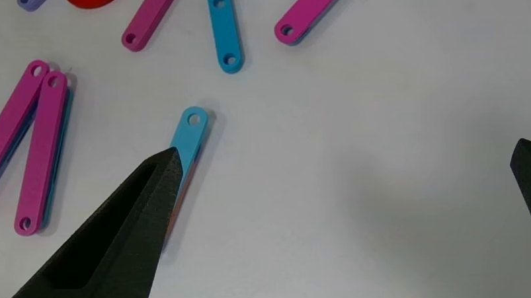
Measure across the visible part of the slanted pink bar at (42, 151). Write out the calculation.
True span ≈ 12.9 cm
Endpoints: (26, 235), (59, 71)
Span in pixels = sqrt((59 - 26)^2 + (235 - 71)^2) = 167 px
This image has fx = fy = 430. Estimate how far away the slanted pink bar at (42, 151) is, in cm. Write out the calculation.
Depth = focal length * true span / span in pixels = 430 * 12.9 / 167 = 33.2 cm
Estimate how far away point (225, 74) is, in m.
0.330
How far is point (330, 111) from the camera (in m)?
0.311
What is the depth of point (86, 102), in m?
0.343
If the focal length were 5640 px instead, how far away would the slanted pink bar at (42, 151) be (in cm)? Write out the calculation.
Depth = focal length * true span / span in pixels = 5640 * 12.9 / 167 = 435.7 cm
